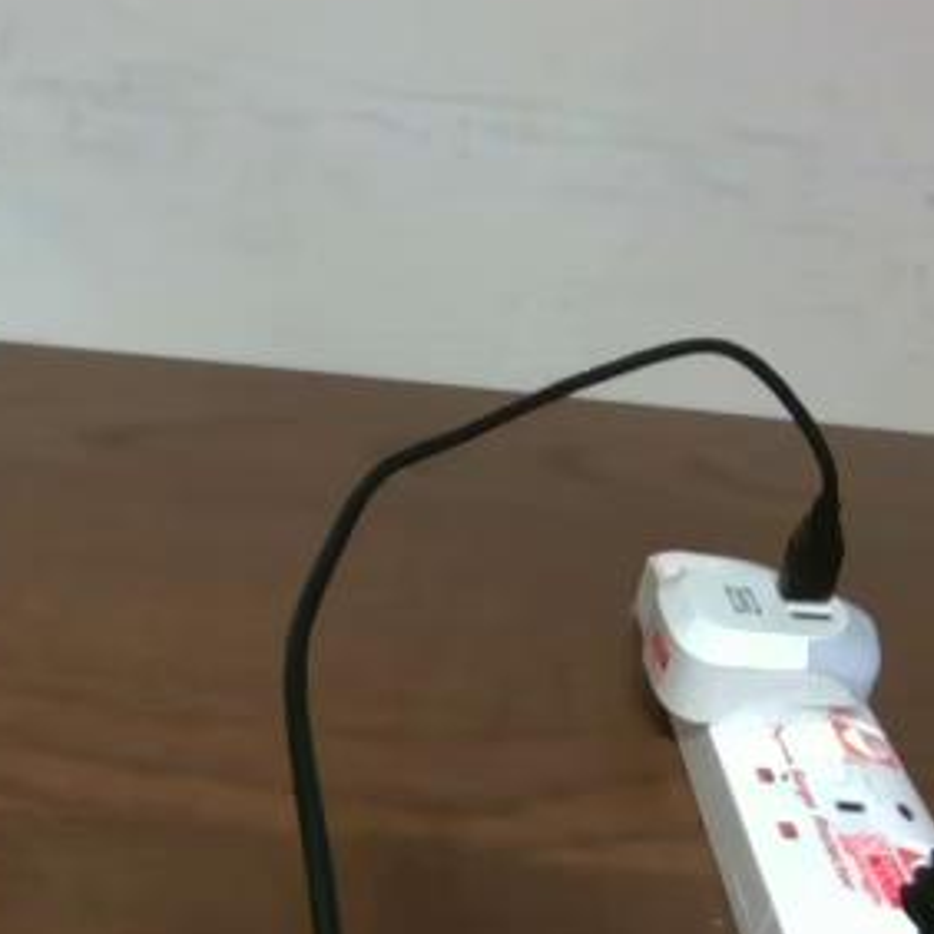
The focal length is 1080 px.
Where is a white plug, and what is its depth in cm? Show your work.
Pixel: (756, 660)
Edges: (709, 838), (905, 775)
Span in the image = √((905 − 709)² + (838 − 775)²) = 206 px
True span ≈ 6.4 cm
Depth = focal length × true span ÷ span in the image = 1080 × 6.4 ÷ 206 = 33.6 cm
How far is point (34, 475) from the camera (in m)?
0.492
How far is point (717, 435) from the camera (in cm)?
58.8
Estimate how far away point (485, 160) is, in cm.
56.2
